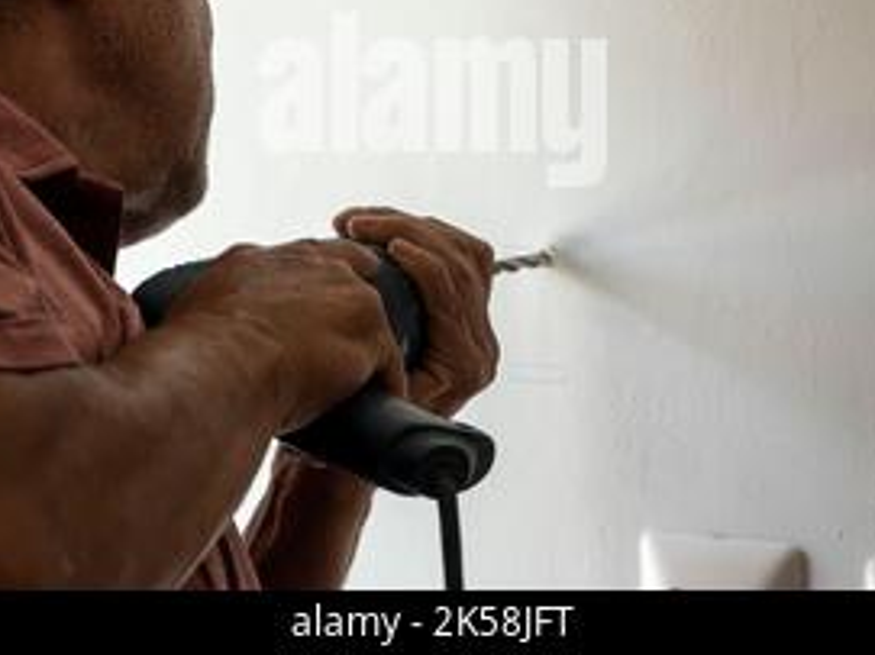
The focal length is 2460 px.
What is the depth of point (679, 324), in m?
1.447
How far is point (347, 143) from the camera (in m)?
1.566
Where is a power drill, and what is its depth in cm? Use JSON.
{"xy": [372, 411], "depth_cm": 113.8}
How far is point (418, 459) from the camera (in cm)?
111.6
